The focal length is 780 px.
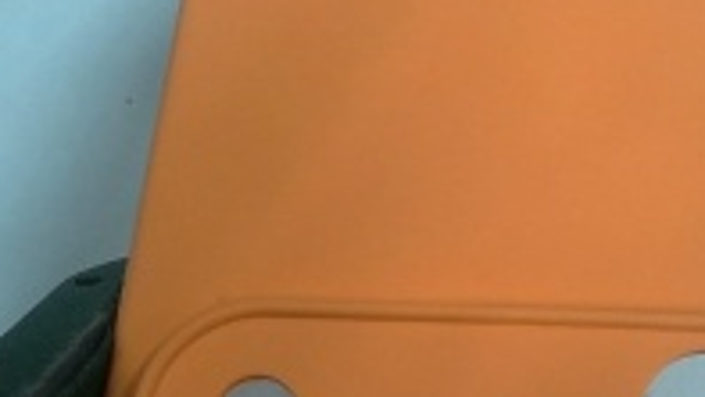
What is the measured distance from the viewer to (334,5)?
0.09 m

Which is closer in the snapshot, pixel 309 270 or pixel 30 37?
pixel 309 270

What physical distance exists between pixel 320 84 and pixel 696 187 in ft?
0.13

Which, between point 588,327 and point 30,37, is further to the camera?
point 30,37

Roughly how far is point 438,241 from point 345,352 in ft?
0.05

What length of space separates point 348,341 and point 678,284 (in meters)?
0.03

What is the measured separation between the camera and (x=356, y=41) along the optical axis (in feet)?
0.28

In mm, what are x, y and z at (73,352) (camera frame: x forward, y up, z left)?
(70, -14, 25)

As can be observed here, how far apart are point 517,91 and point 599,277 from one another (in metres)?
0.02

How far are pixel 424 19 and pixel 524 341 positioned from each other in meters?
0.04

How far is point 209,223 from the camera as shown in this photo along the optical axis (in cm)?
7.6

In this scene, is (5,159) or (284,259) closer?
(284,259)

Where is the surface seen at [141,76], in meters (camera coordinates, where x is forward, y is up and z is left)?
(0.178, 0.027, 0.047)

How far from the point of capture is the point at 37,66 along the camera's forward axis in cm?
17.8

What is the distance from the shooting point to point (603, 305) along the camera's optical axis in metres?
0.07

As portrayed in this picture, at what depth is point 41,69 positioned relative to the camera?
177mm

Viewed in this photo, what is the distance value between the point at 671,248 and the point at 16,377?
6.1 centimetres

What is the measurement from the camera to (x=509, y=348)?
7.0cm

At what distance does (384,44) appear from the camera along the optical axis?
0.280ft

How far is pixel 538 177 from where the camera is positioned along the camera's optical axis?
0.258ft

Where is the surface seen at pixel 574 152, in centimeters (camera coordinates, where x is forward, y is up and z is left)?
(8.0, 0.5, -2.3)
